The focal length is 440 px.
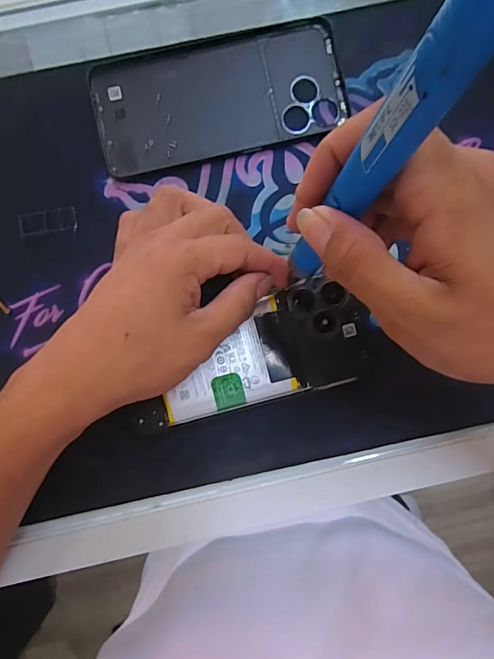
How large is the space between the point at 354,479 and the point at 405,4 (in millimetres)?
322

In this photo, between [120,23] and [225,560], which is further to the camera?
[120,23]

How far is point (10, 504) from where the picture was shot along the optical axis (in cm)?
23.0

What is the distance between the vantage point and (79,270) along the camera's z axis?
30.6 cm

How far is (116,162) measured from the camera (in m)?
0.311

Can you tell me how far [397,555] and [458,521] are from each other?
126.0cm

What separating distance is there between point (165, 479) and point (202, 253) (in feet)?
0.502

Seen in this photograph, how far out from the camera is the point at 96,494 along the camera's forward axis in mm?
281

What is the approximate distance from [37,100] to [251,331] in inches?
8.14

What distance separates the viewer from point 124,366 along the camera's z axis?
222 mm

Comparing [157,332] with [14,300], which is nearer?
[157,332]

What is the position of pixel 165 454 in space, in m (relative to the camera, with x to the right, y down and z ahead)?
(-0.055, 0.085, 0.290)

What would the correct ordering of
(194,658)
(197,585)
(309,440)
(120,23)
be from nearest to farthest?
(194,658)
(197,585)
(309,440)
(120,23)

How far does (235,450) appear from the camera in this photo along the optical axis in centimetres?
29.5

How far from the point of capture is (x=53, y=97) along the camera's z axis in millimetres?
308

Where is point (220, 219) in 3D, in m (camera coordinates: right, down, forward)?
(-0.016, -0.063, 0.269)

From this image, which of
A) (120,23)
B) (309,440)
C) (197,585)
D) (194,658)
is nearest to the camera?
(194,658)

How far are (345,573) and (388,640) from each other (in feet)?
0.190

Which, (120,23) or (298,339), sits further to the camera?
(120,23)

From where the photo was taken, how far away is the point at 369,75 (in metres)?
0.326

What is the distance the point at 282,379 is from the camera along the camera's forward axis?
29.2 cm

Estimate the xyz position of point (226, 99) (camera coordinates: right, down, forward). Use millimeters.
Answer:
(-14, -153, 320)

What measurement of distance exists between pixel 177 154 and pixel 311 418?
20.0cm
